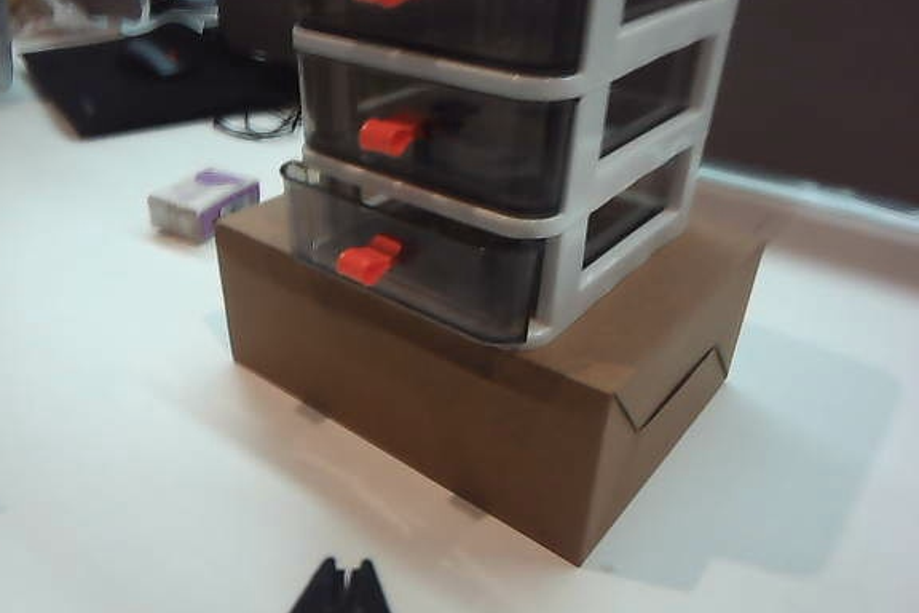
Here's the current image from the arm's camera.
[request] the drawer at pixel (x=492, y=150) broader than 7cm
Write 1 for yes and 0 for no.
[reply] 0
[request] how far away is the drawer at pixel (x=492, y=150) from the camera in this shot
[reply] 25.2cm.
